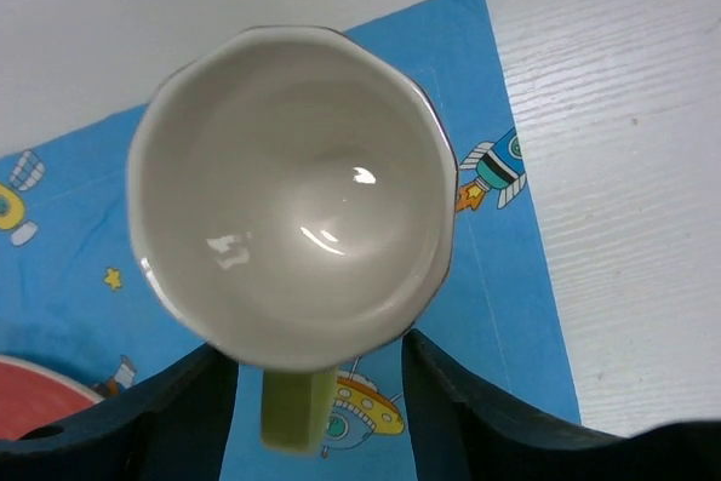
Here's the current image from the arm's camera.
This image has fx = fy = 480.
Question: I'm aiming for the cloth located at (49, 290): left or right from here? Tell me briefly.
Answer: From what I can see, left.

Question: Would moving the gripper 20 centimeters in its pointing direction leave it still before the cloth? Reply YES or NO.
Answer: NO

